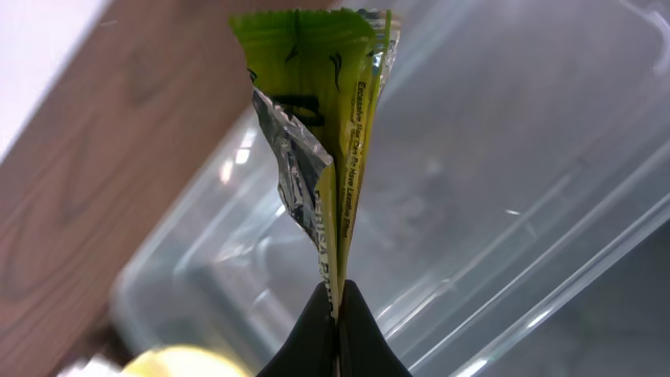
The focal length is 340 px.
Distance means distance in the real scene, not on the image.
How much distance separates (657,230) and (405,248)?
0.137 meters

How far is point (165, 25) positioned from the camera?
0.293 metres

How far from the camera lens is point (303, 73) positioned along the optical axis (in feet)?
0.262

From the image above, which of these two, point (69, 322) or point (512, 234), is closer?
point (512, 234)

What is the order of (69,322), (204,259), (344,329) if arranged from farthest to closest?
(69,322)
(204,259)
(344,329)

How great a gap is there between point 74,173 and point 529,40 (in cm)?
38.6

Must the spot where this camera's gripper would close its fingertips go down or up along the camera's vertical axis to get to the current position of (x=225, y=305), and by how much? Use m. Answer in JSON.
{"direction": "down", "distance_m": 0.056}

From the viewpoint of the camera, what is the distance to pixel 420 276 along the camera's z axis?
21.7cm

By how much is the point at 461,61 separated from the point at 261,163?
0.156 m

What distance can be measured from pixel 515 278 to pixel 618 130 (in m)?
0.102

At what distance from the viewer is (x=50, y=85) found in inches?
12.94

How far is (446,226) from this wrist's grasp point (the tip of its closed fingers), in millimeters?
139

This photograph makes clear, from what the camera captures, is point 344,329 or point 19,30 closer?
point 344,329

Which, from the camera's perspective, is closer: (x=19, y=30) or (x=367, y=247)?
(x=367, y=247)

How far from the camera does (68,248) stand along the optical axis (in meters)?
0.315

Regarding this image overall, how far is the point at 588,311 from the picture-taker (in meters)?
0.192

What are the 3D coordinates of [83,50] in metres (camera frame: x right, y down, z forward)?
(-0.236, -0.129, 0.319)

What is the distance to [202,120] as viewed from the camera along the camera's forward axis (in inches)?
10.93

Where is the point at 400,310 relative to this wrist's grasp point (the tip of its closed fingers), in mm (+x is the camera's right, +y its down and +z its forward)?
(45, 46, 126)

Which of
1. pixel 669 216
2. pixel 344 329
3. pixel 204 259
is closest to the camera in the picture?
pixel 344 329

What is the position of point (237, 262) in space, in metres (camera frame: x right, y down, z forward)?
(-0.072, 0.057, 0.257)

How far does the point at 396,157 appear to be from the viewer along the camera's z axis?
0.737 feet

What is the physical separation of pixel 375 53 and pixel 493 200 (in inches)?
6.52

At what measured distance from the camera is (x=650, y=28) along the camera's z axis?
186 millimetres

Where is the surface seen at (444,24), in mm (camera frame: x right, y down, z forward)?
(72, -104, 216)

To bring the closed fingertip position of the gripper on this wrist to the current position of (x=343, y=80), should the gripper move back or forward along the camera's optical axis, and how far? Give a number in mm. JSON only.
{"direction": "back", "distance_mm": 19}

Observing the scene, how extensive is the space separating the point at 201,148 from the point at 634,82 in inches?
11.43
